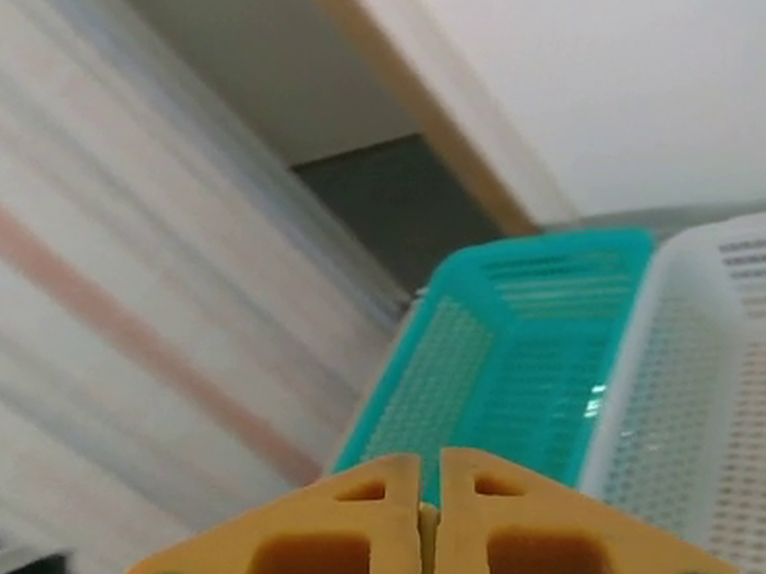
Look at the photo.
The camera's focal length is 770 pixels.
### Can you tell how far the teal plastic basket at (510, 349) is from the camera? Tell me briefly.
Somewhere near 0.834 m.

